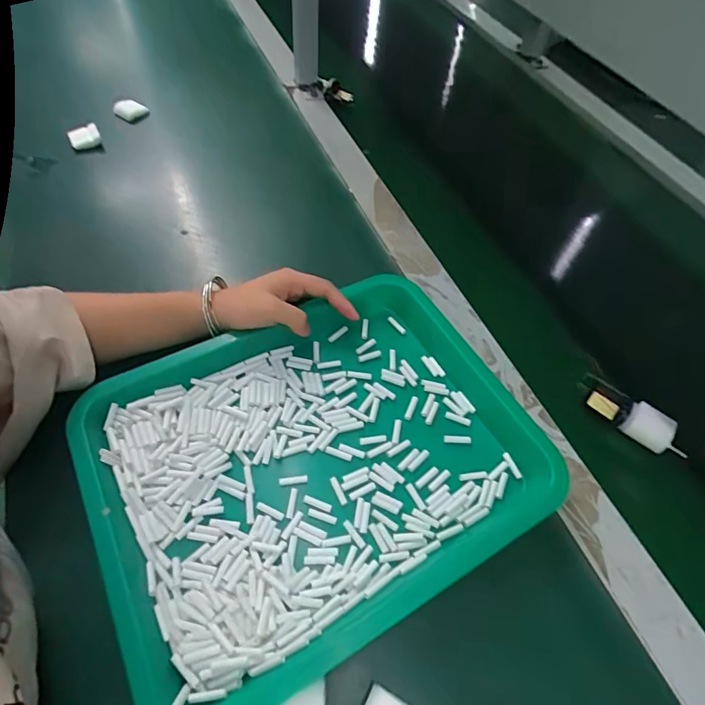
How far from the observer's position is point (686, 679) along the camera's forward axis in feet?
0.99

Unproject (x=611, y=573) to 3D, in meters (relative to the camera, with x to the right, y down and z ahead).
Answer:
(0.198, 0.169, 0.337)

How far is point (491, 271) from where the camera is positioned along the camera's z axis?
1629mm

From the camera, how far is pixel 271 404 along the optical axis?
382 mm

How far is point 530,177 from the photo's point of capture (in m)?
1.13

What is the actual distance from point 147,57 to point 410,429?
110.5 cm

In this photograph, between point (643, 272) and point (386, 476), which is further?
point (643, 272)

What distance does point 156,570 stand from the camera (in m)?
0.31

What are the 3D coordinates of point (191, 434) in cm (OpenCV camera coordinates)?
(-13.1, 6.7, 35.9)

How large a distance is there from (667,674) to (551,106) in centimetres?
84.3

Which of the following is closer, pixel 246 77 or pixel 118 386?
pixel 118 386

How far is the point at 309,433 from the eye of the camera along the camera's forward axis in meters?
0.37

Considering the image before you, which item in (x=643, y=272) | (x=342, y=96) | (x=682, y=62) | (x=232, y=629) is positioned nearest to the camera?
(x=232, y=629)

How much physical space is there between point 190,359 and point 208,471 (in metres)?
0.10

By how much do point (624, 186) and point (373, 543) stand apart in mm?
1029

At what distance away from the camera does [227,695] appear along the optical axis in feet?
0.88

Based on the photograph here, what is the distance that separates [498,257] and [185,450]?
4.583ft

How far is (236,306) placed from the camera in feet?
1.26

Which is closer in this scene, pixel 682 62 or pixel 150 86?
pixel 682 62

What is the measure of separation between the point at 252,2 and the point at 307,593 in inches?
37.65

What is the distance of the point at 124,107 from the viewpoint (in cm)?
58.7

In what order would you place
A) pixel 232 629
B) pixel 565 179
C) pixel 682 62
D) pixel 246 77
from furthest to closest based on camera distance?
pixel 565 179, pixel 246 77, pixel 682 62, pixel 232 629

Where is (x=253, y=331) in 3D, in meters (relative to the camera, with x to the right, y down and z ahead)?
(-0.088, -0.019, 0.394)
